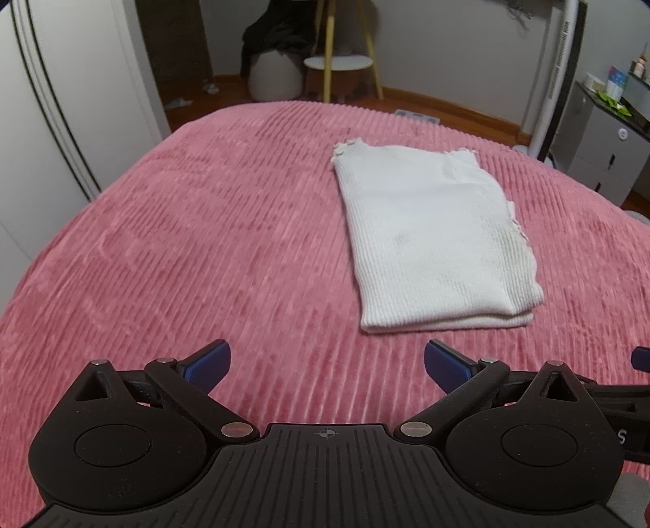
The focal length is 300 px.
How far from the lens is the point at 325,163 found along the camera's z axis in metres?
0.436

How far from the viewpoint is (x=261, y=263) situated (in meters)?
0.339

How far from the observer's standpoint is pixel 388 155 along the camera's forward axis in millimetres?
389

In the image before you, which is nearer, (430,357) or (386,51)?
(430,357)

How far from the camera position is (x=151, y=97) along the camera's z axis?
1.050 metres

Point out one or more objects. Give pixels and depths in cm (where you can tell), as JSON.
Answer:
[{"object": "white wardrobe", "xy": [61, 102]}, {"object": "pink corduroy bedspread", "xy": [203, 244], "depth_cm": 36.0}, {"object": "white ribbed knit garment", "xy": [431, 236], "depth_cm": 28.9}]

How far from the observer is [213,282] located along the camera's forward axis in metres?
0.330

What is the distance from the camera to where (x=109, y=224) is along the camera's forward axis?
15.77 inches

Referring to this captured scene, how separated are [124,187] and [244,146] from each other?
243 millimetres

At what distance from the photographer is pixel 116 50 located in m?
0.756

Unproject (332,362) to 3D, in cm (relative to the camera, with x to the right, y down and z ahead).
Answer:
(0.5, 8.5, 26.7)

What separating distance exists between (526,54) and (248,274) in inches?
70.55

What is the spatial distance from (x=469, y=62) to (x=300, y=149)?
152.0 centimetres

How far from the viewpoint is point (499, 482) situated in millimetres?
40

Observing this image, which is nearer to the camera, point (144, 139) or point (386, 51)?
point (144, 139)

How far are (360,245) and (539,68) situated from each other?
1.713 m

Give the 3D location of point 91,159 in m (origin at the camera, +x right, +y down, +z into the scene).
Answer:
(-0.959, -0.446, 0.901)

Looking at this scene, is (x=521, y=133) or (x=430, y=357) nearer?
(x=430, y=357)
